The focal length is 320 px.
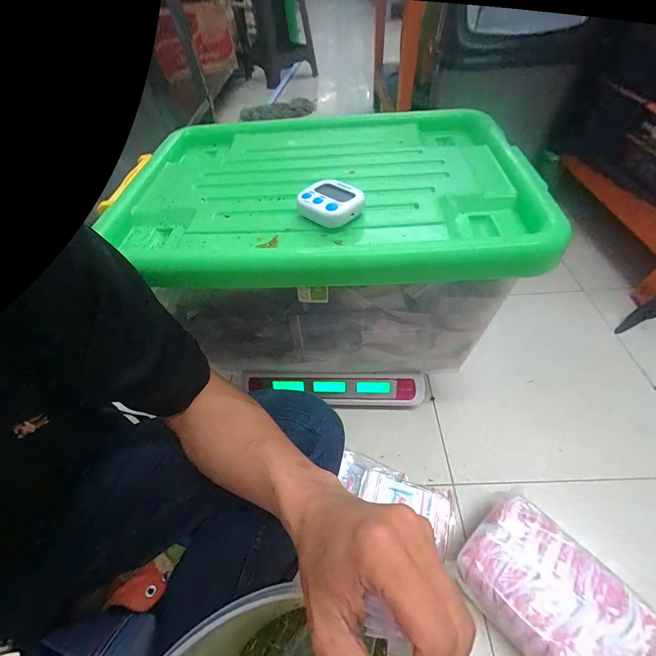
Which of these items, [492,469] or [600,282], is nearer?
[492,469]

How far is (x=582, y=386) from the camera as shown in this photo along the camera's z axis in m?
0.583

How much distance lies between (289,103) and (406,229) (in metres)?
1.572

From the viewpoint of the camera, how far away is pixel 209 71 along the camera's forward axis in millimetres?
1401

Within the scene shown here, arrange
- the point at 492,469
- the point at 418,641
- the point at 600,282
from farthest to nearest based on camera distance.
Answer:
the point at 600,282 → the point at 492,469 → the point at 418,641

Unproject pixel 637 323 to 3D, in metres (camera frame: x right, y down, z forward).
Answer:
(0.661, -0.009, 0.673)

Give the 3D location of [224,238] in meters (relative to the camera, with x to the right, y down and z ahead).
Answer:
(-0.115, -0.099, 0.347)

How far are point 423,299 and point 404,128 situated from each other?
30.8 cm

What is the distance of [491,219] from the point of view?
0.356 meters

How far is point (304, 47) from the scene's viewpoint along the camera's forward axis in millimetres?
1902

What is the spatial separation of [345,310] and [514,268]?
18.3 centimetres

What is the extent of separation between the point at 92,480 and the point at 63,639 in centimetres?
15.0

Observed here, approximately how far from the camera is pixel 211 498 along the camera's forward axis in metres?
0.415

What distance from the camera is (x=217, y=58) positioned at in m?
1.395

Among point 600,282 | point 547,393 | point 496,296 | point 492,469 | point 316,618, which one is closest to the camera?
point 316,618

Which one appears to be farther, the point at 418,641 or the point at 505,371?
the point at 505,371

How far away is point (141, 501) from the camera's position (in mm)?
403

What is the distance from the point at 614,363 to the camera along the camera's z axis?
1.986 ft

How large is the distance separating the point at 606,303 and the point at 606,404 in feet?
0.884

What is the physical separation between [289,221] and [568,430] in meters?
0.580

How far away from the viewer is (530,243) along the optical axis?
0.952ft

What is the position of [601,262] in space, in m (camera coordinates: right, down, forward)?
(0.667, -0.161, 0.769)
